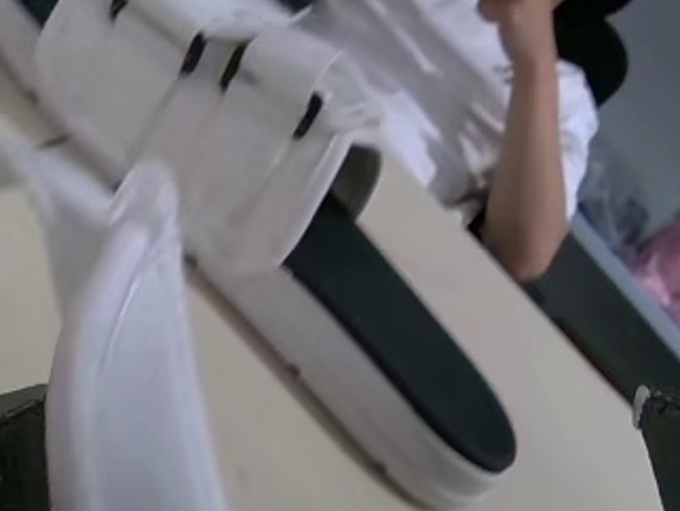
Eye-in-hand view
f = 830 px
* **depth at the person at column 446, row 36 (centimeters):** 102.9
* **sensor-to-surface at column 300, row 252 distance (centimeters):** 27.8
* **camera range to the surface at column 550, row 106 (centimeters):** 93.4
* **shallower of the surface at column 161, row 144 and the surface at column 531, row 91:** surface at column 161, row 144
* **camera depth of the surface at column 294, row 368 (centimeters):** 27.6
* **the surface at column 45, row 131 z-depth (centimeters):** 25.8
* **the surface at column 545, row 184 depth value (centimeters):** 97.7
